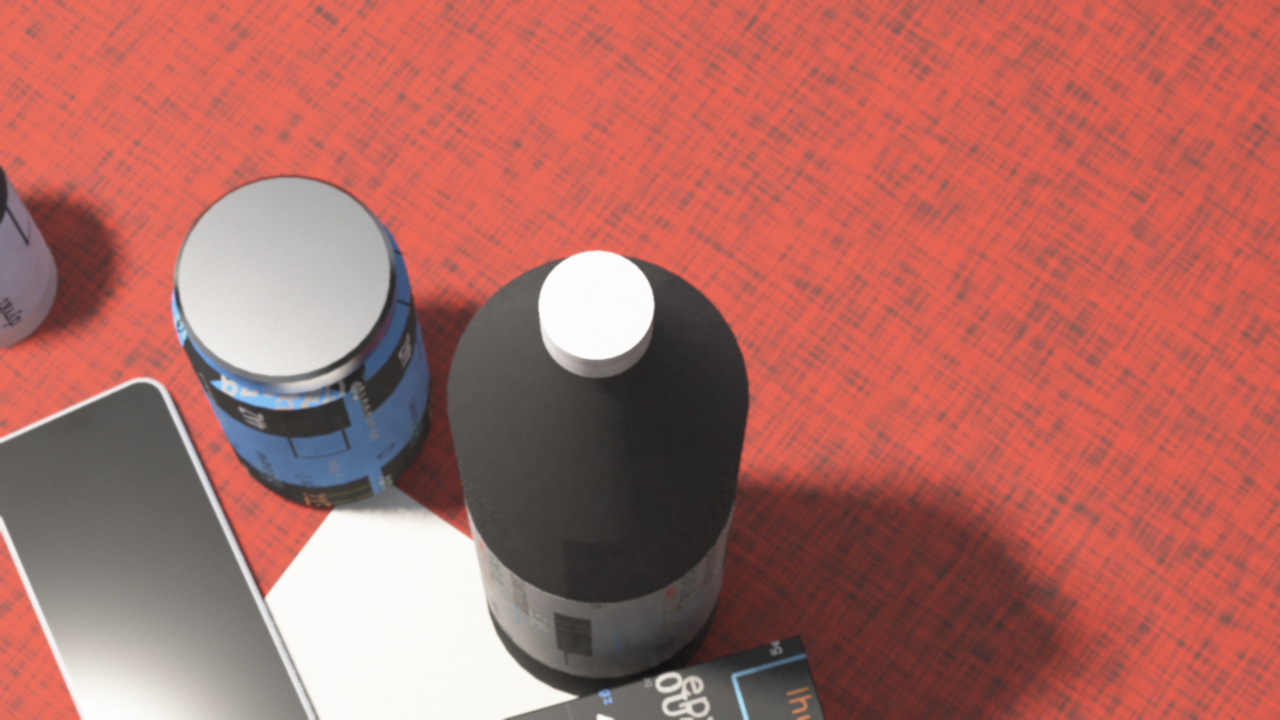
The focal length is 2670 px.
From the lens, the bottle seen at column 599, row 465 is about 74.0 cm away.
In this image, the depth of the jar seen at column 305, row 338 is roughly 86.9 cm.
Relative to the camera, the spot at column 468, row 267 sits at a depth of 103.7 cm.
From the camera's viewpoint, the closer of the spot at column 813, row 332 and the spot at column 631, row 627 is the spot at column 631, row 627.
